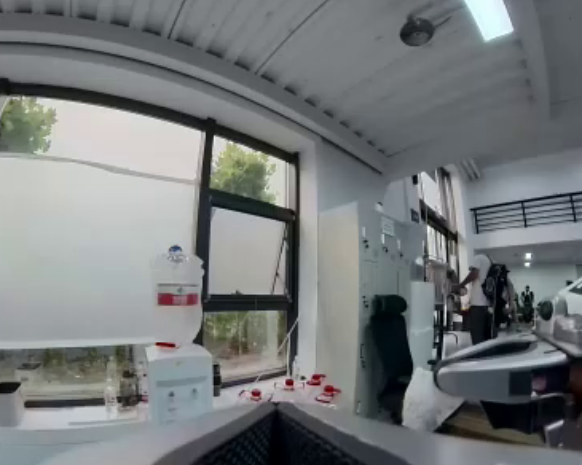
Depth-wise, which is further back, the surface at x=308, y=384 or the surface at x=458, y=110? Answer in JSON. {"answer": "surface at x=458, y=110"}
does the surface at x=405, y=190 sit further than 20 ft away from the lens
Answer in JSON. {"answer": false}
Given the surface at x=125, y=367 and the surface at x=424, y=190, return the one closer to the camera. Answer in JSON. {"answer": "surface at x=125, y=367"}
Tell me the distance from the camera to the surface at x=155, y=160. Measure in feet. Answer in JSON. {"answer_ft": 5.7}
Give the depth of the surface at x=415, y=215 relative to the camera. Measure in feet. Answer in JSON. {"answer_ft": 12.2}
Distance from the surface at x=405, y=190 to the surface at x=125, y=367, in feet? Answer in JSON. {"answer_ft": 13.5}
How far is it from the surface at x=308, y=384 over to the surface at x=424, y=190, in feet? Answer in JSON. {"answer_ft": 16.5}
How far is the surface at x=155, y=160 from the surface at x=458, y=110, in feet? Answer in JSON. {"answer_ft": 9.2}
